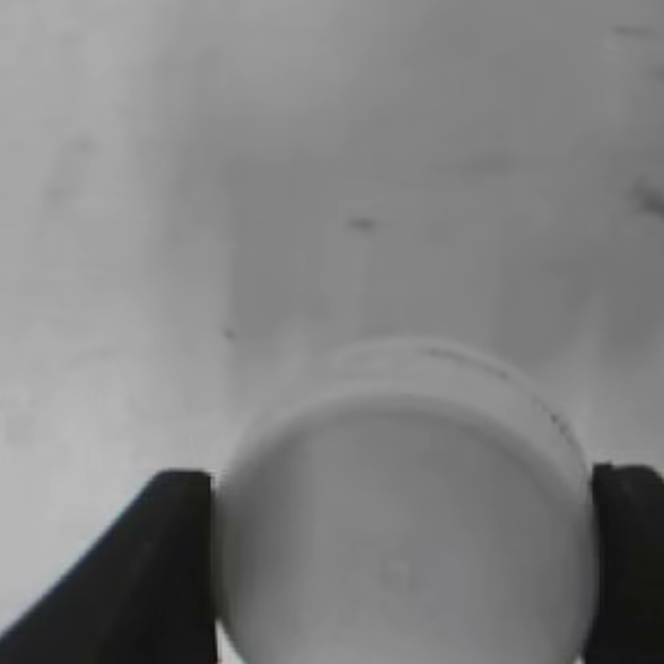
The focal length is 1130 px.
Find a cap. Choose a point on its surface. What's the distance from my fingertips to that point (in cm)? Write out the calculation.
Where the fingertips would meet: at (406, 552), depth ≈ 12.1 cm
Cap: at (401, 542), depth ≈ 10.6 cm
Ahead = object depth - fingertip depth = 10.6 - 12.1 = -1.5 cm
Right of the fingertips ≈ 0.0 cm
Down from the fingertips ≈ -0.4 cm
Straight-line distance = √(ahead² + right² + down²) = √((-1.5)² + 0.0² + (-0.4)²) = 1.6 cm
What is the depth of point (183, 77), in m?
0.133
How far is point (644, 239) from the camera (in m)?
0.136
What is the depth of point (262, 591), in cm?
10.9
